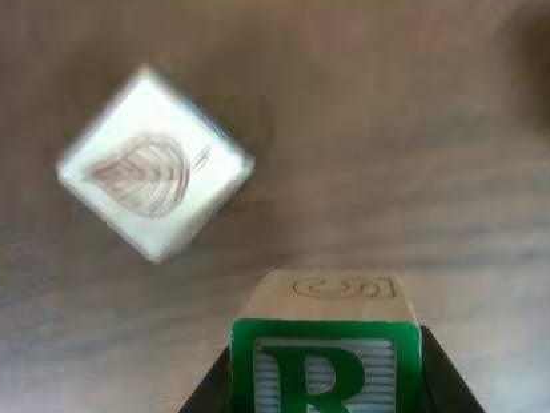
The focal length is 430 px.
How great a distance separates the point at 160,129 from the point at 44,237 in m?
0.061

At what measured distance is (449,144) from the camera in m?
0.128

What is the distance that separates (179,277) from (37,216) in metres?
0.046

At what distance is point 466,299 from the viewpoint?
130 millimetres

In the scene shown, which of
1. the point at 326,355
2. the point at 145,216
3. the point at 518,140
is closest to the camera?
the point at 326,355

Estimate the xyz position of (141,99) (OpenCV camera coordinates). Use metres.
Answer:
(-0.030, -0.024, 0.102)

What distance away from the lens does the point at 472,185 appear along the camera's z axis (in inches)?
5.05

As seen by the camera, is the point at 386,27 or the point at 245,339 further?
the point at 386,27

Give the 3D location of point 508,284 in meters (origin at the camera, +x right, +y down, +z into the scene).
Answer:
(0.073, 0.025, 0.129)

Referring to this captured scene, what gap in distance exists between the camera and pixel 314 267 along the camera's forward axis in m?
0.132

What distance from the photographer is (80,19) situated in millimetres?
133

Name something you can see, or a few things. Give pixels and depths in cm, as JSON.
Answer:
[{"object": "leaf-picture cube", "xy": [152, 164], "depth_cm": 10.3}]

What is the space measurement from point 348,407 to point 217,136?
0.066 metres

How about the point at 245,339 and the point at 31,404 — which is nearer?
the point at 245,339

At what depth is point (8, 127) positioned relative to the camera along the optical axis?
0.136m

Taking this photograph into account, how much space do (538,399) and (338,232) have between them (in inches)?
3.32

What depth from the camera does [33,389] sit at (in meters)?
0.139

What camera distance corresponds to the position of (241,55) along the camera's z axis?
13.1 centimetres
